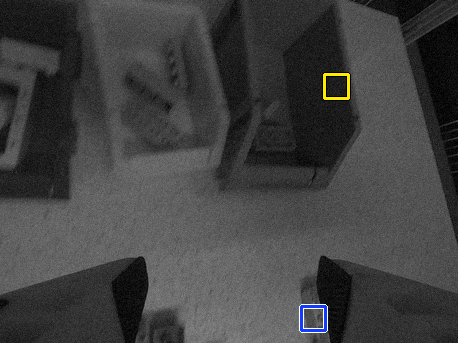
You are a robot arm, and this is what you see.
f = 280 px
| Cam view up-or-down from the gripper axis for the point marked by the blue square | Down |
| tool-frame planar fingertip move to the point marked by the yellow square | Right by 13.2cm, up by 0.8cm |
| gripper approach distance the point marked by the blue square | 16.9cm |
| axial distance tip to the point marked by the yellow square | 30.4cm |
